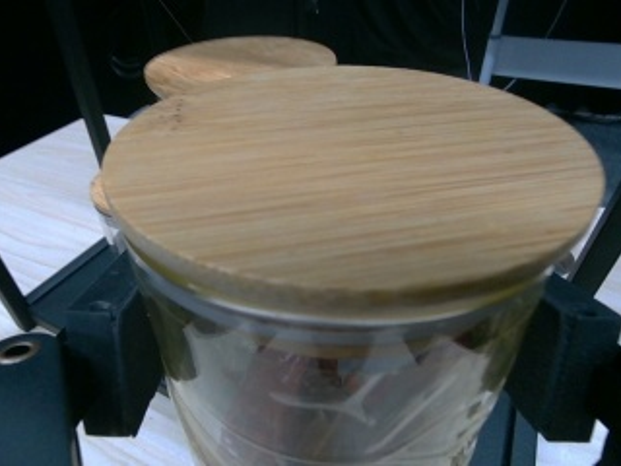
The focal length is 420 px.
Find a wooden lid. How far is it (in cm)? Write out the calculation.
Pixel: (338, 191)
Endpoints: (107, 192), (600, 192)
Size in the image = 600 - 107 = 493 px
True size ≈ 6.3 cm
Distance = focal length × true size / size in the image = 420 × 6.3 / 493 = 5.4 cm
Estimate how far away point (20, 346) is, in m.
0.065
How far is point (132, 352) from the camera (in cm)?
7.0
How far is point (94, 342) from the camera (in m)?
0.066
